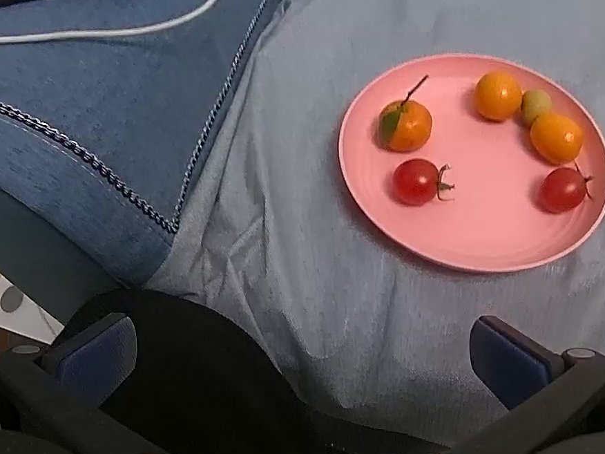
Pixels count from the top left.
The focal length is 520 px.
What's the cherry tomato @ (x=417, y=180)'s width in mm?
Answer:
roughly 34 mm
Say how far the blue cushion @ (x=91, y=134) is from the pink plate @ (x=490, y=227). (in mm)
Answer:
roughly 254 mm
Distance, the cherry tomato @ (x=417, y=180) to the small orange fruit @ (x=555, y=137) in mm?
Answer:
roughly 113 mm
